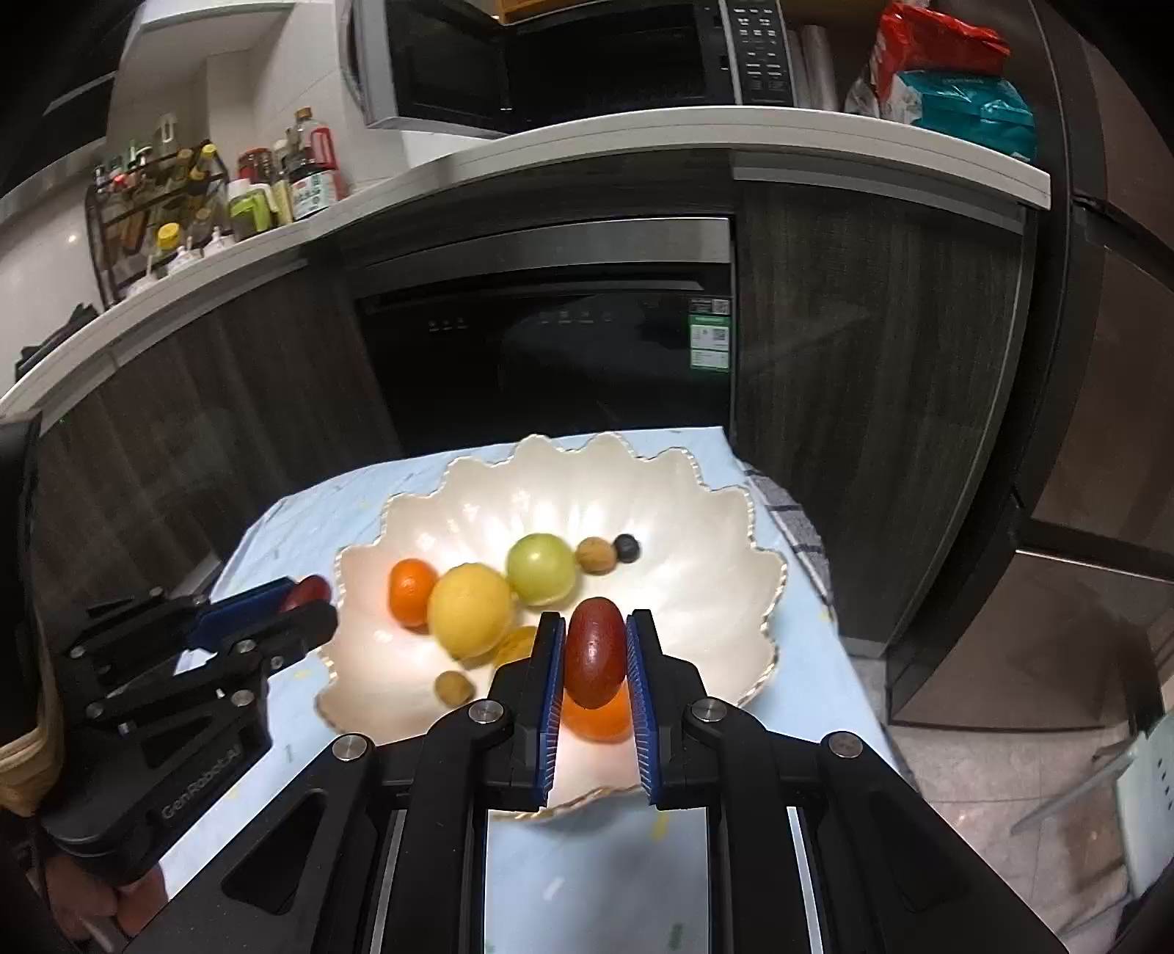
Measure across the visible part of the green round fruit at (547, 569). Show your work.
Physical size ≈ 4.5 cm
Opposite edges: (506, 569), (576, 569)
Apparent size = 576 − 506 = 70 px
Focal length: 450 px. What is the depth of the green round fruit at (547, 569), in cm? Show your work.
Depth = focal length × physical size / apparent size = 450 × 4.5 / 70 = 28.9 cm
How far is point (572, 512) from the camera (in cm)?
35.1
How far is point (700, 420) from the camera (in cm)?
52.6
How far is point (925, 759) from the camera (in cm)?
51.7
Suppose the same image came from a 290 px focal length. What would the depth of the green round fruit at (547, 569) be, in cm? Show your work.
Depth = focal length × physical size / apparent size = 290 × 4.5 / 70 = 18.6 cm
